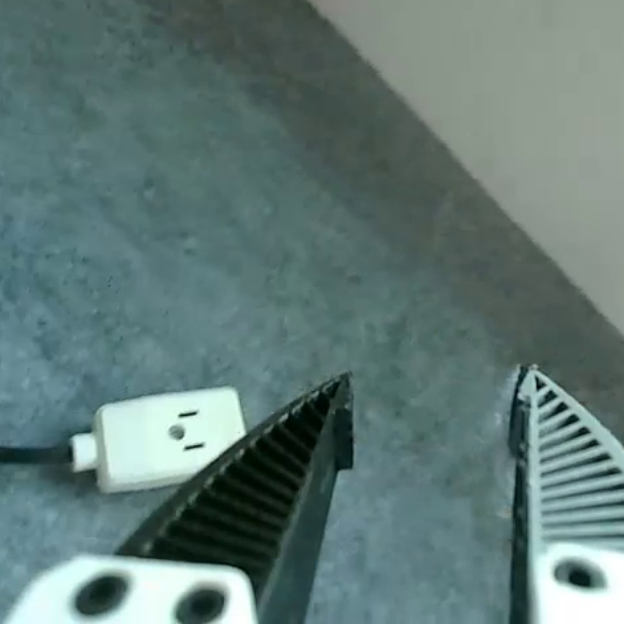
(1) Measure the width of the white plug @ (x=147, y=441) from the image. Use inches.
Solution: Around 1.2 inches, I'd say.
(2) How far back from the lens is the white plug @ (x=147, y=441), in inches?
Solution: That's 8.1 inches.
